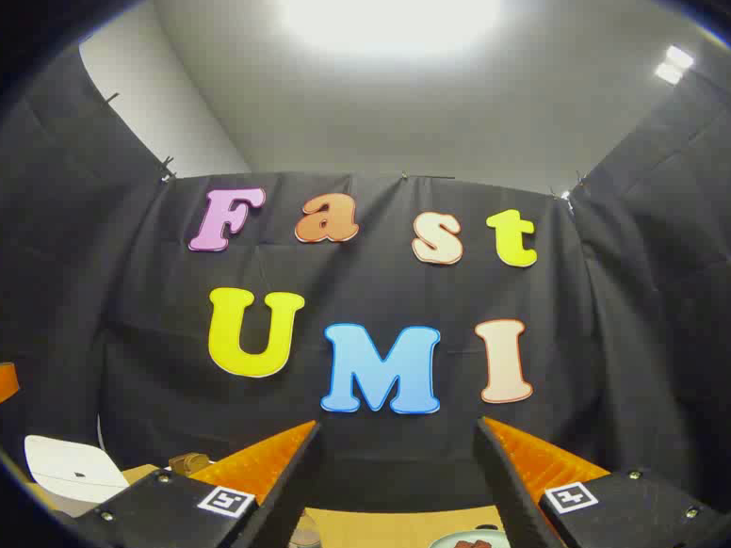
[request] Tell me: point column 534, row 278 or point column 638, row 314, which is nearer the camera?
[reply] point column 638, row 314
[request] Which is more close to camera, point column 261, row 168 or point column 570, row 341?
[reply] point column 570, row 341
[request] Is the distance from the camera to point column 310, row 383 smaller than the distance from the camera to point column 304, row 89? Reply YES or NO.
[reply] YES
